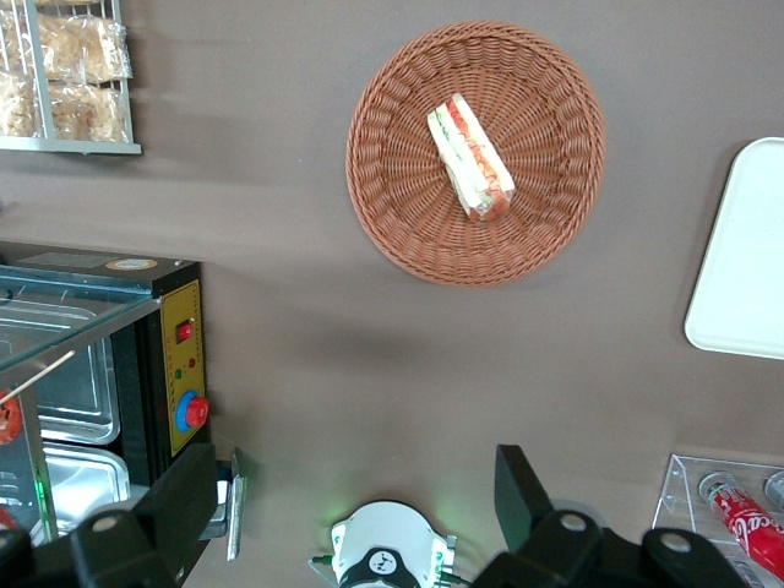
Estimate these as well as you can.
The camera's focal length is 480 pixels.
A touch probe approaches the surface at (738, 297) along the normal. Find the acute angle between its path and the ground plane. 89 deg.
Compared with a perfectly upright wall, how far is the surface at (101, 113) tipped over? 78 deg.
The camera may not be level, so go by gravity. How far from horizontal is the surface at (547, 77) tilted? 63 deg.
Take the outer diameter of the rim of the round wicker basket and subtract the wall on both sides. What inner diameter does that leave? 276 mm.
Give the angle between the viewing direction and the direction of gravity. 17 deg.
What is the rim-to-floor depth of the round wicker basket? 48 mm.
